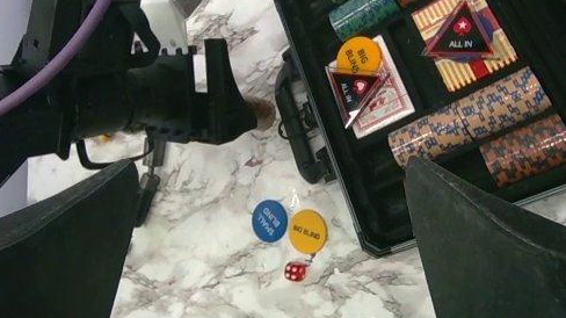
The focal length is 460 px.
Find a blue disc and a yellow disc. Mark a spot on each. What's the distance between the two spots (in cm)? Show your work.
Blue disc: pixel (268, 217), depth ≈ 53.5 cm
Yellow disc: pixel (306, 231), depth ≈ 50.5 cm
Difference across the image ≈ 4.5 cm
Depth difference = 53.5 - 50.5 = 3.0 cm
Straight-line distance = √(difference across the image² + depth difference²) = √(4.5² + 3.0²) = 5.4 cm
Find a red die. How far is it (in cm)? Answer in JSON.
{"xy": [297, 268], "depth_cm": 49.1}
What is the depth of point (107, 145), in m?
0.723
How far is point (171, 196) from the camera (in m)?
0.631
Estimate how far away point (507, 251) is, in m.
0.080
